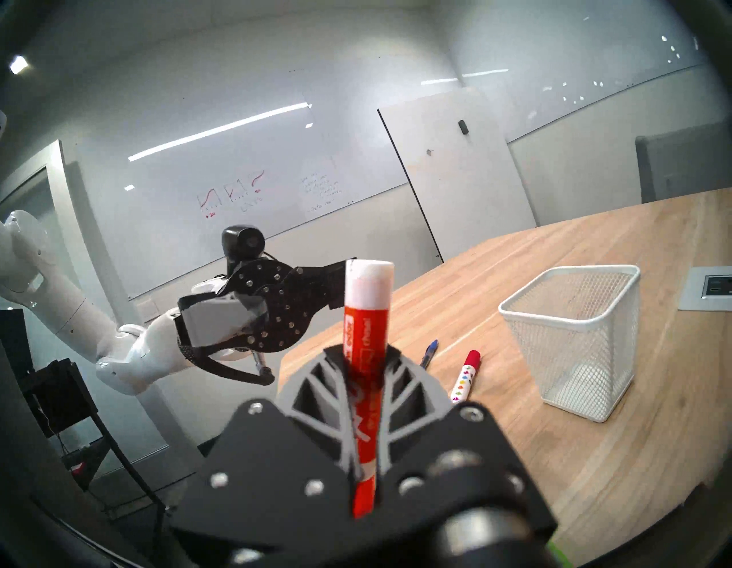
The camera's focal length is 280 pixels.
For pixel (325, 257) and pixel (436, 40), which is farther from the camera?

pixel (436, 40)

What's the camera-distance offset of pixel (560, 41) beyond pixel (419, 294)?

about 90 cm

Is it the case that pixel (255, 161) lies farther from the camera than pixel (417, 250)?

no

